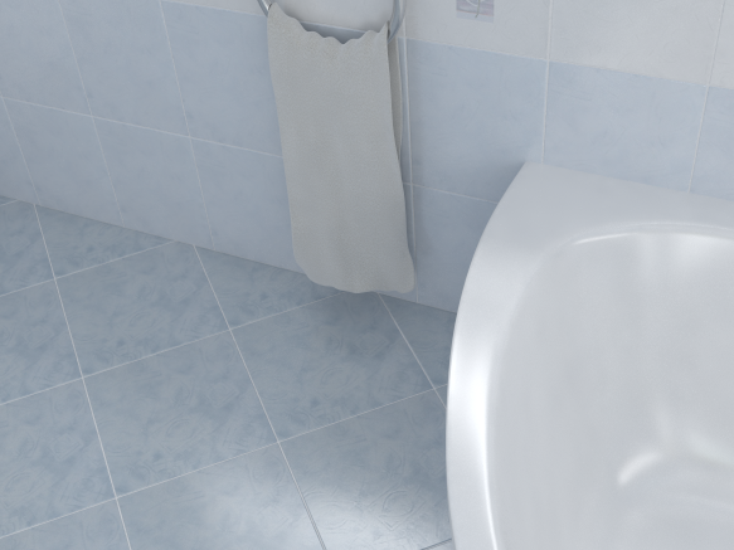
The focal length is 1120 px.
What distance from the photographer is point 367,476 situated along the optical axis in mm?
2118

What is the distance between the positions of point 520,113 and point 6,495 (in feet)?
3.98

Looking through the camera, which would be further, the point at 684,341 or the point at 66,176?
the point at 66,176

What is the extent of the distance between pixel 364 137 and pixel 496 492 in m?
0.77

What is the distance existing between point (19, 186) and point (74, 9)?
655 millimetres

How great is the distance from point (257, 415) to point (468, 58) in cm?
82

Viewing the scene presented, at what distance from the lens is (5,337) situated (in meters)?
2.44

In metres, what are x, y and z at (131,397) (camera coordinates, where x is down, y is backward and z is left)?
(0.25, -2.29, 0.49)

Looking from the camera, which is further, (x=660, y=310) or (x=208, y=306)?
(x=208, y=306)

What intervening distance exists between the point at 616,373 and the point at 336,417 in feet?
1.82

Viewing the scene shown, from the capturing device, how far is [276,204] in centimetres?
240

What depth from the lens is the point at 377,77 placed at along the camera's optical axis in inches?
77.4

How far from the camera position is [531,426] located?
184 centimetres

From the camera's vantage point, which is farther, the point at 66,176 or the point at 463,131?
the point at 66,176

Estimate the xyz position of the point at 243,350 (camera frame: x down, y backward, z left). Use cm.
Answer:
(16, -237, 26)

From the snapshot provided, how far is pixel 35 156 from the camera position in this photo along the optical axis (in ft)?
8.62

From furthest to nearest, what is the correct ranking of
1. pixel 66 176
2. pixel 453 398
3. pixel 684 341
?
pixel 66 176, pixel 684 341, pixel 453 398

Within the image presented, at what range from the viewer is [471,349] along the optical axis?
1.73m

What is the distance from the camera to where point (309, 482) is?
2.11 meters

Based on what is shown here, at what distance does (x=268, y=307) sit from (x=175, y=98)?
19.6 inches

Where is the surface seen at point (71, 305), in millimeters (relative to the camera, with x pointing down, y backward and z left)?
(69, -2498, 674)

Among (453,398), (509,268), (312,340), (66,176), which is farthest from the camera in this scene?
(66,176)

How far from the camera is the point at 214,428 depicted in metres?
2.22
